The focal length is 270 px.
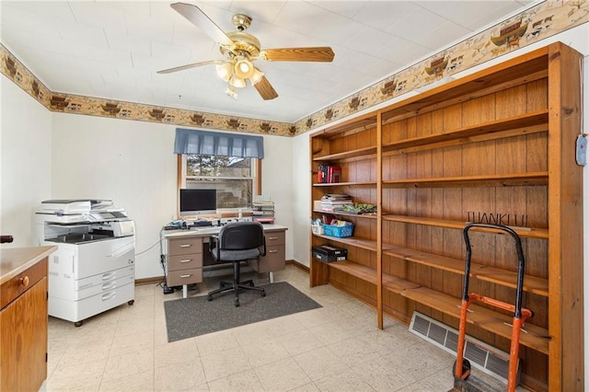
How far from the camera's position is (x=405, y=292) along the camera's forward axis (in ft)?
7.93

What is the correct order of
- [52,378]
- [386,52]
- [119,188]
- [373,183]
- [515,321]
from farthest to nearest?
[119,188] → [373,183] → [386,52] → [52,378] → [515,321]

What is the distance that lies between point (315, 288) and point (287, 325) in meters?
1.04

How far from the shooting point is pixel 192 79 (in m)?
3.02

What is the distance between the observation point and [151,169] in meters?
3.87

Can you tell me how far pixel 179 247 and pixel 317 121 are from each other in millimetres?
2672

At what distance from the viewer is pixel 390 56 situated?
99.7 inches

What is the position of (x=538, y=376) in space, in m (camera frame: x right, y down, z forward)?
(1.62, 1.20, 1.79)

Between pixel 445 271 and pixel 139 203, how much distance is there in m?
3.81

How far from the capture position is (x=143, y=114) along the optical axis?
150 inches

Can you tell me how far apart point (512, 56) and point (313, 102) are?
2.31 meters

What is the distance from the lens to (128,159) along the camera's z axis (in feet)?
12.3

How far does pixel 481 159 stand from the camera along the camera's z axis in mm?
2137

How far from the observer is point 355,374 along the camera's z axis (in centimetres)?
195

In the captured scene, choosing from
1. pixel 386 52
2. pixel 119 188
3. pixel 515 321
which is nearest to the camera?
pixel 515 321

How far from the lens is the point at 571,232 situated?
1.51m

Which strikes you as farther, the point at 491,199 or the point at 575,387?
the point at 491,199

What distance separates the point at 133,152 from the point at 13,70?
1442 mm

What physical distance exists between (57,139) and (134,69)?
1.56 metres

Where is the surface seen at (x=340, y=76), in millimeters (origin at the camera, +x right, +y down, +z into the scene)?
(513, -1316, 2984)

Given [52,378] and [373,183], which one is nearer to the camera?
[52,378]

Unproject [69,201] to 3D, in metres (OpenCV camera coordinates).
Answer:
(-2.18, 0.06, 2.62)

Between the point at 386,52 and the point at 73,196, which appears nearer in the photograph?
the point at 386,52
